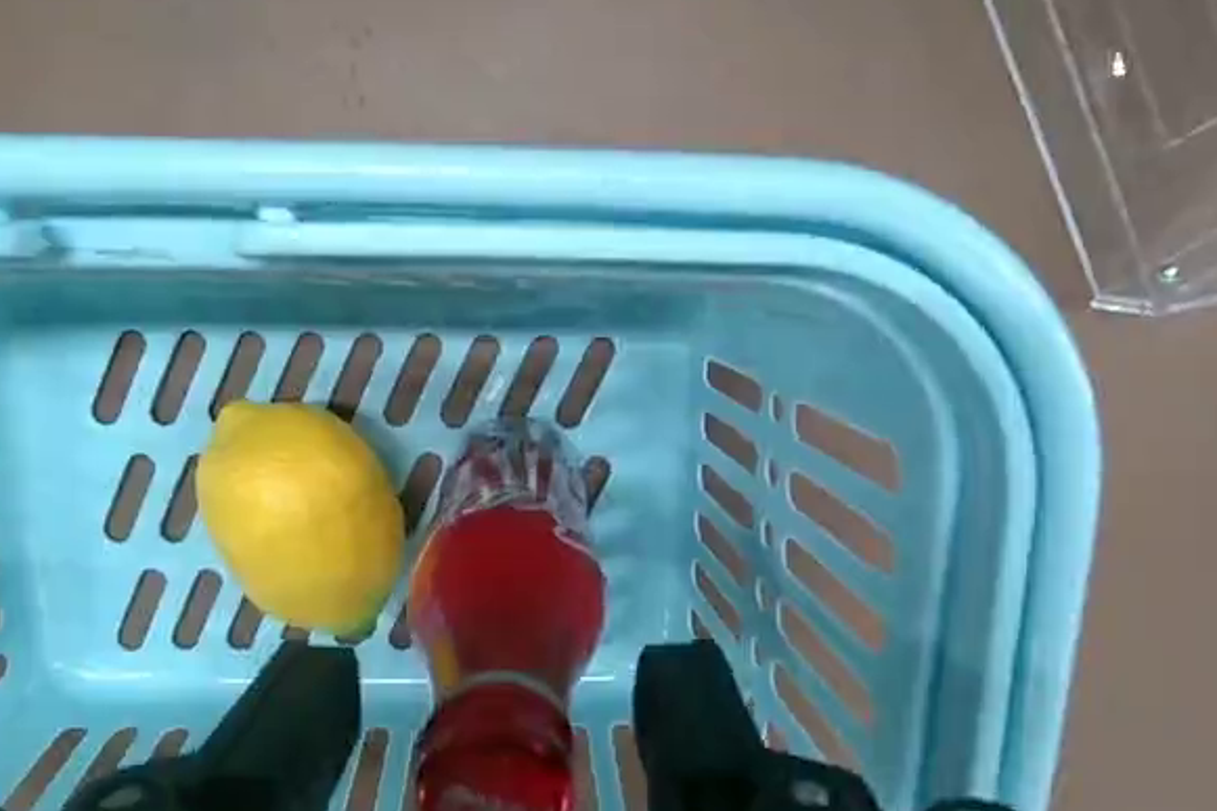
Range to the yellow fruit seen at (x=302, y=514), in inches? 10.2 inches.
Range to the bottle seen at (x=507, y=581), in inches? 7.5 inches.
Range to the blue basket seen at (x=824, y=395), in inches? 7.8 inches.
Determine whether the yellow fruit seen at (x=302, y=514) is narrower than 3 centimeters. No.
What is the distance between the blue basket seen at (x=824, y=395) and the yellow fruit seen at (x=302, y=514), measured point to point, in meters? 0.162 meters.
